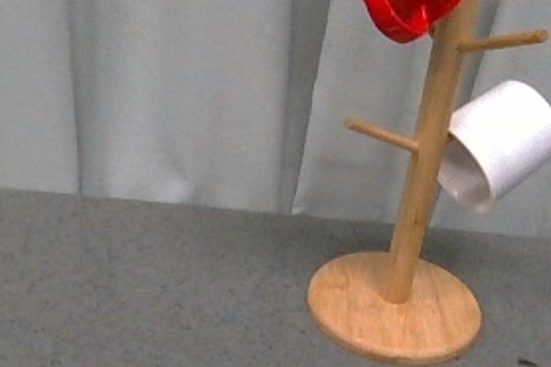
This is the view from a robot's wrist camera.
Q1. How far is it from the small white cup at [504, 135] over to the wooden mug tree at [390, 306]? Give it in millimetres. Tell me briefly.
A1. Estimated: 150 millimeters.

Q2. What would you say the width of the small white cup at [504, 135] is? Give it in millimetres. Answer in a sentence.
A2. I'd estimate 63 millimeters.

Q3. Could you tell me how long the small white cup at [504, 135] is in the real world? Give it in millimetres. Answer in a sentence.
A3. It measures roughly 95 millimeters.

